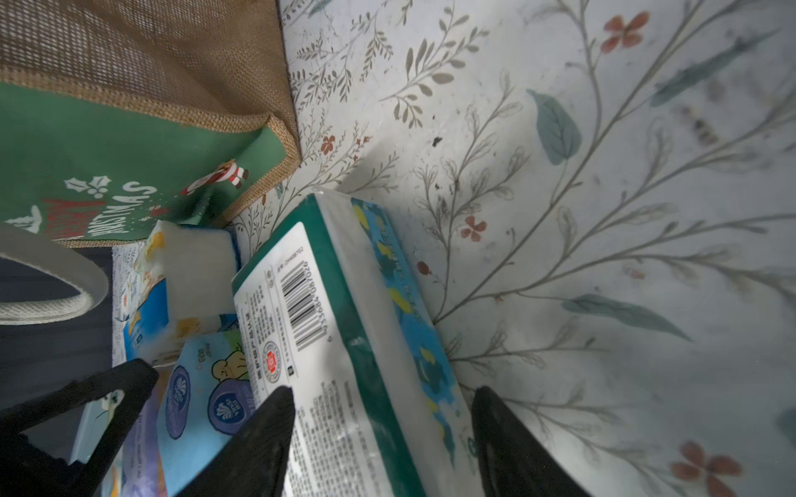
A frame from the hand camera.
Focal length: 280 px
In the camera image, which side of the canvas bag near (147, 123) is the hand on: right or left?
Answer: right
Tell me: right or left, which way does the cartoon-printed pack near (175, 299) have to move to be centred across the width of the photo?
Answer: right
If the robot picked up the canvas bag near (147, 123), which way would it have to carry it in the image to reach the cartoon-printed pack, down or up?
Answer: down
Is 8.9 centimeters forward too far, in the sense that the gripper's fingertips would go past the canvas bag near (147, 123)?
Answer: No
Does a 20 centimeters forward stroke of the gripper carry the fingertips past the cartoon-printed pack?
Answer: Yes
